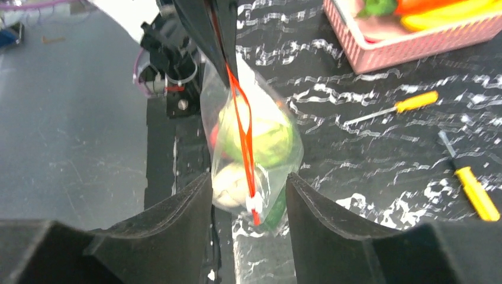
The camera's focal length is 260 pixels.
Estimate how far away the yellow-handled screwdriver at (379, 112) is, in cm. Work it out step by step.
Physical span ≈ 16.5 cm
Edge pixels: (343, 124), (437, 95)
Span in pixels = √((437 − 343)² + (124 − 95)²) = 98 px
Distance from the camera = focal length × physical span / span in pixels = 260 × 16.5 / 98 = 43.8 cm
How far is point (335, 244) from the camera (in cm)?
6.1
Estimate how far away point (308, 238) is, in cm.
9.0
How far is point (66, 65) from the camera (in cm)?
58.8
